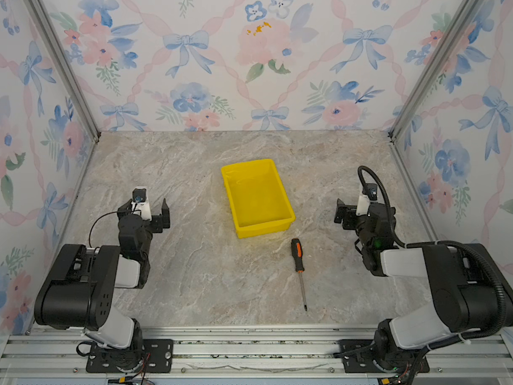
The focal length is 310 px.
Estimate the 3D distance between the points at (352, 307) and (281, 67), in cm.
75.3
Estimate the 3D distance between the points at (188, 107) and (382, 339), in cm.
90.9
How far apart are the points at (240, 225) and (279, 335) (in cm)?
29.6
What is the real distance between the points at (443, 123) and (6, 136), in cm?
125.8
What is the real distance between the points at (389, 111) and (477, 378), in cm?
84.0
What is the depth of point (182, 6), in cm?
89.9
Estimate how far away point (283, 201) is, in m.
0.966
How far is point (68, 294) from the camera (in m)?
0.462
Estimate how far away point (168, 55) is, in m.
1.011
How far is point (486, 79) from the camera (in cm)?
82.6
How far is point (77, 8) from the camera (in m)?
0.886
